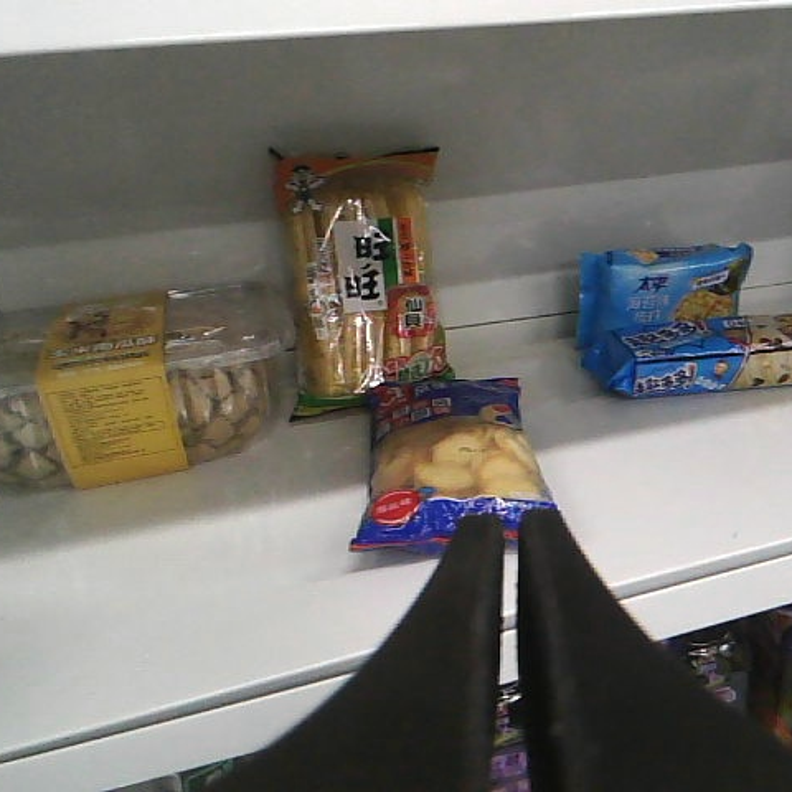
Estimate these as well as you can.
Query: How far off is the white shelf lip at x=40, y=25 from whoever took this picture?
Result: 262 mm
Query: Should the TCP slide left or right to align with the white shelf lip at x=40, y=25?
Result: left
